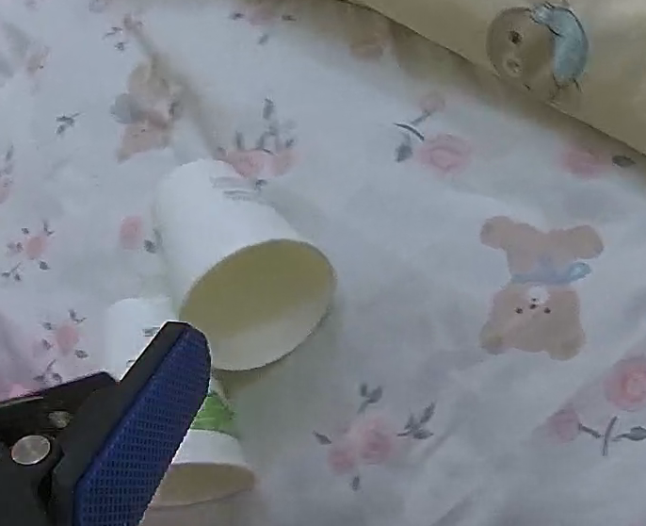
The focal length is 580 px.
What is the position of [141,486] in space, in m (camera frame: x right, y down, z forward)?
(-0.032, 0.039, 0.091)

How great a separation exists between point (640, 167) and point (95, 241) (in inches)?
11.96

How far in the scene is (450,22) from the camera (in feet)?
0.815

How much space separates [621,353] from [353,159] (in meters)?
0.153

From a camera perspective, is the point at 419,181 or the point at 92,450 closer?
the point at 92,450

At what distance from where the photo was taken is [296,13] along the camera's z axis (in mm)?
328

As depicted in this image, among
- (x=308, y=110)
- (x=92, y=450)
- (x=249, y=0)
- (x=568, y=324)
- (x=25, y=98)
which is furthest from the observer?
(x=25, y=98)

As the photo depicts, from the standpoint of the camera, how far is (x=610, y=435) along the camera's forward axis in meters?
0.198

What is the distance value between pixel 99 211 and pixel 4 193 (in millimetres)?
105

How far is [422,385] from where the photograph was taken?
237 mm

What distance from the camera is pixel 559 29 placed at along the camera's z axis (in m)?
0.217

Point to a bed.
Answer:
(478, 480)

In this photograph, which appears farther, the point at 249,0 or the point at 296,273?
the point at 249,0

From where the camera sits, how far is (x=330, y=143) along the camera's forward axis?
287 millimetres

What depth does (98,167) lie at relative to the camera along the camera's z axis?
359mm

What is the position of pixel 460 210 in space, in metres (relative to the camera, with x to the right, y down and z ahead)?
(0.061, -0.023, 0.253)

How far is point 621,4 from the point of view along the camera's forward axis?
199mm

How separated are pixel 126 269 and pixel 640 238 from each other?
26.8 cm
